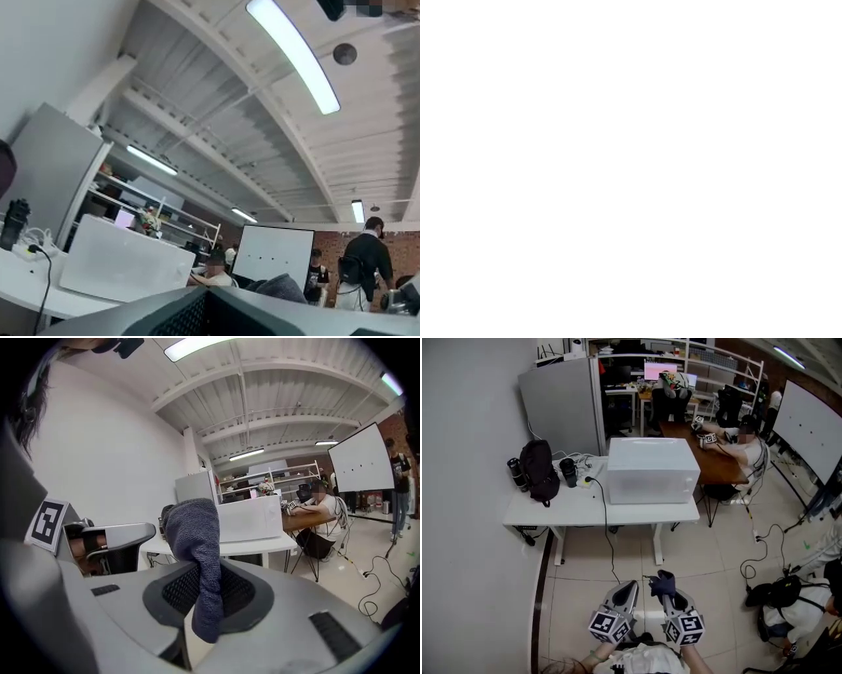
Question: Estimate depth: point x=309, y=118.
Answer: 6.5 feet

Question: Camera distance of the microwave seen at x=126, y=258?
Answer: 1.5 feet

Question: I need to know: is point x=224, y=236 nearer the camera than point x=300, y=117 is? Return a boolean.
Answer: false

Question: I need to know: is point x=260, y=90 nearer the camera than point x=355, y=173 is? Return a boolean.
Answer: true

